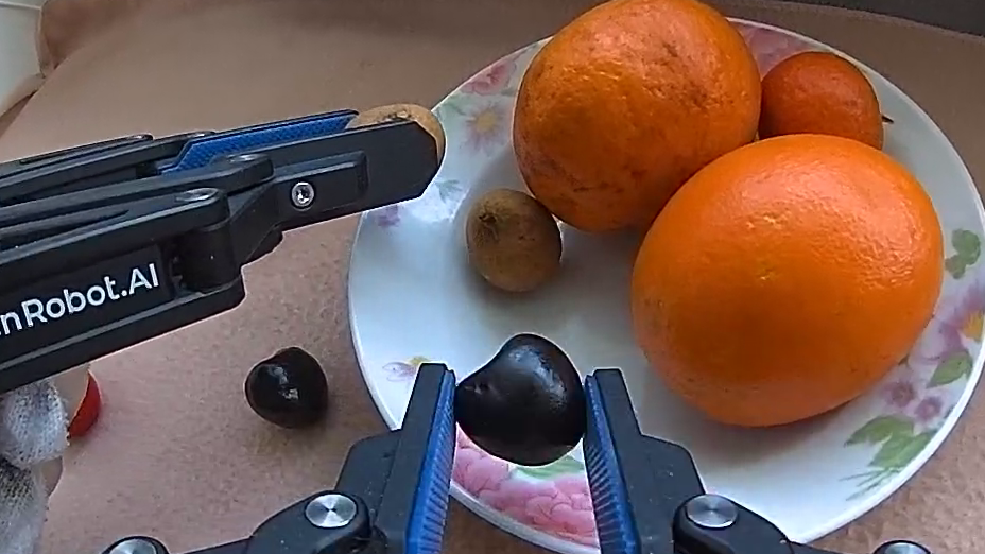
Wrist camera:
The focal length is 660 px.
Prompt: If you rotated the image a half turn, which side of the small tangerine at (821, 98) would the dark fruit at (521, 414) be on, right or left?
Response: right

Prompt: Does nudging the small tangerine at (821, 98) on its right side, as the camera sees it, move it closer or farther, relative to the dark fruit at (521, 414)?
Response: closer

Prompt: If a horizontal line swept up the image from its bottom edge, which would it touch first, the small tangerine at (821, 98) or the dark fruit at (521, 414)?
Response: the dark fruit

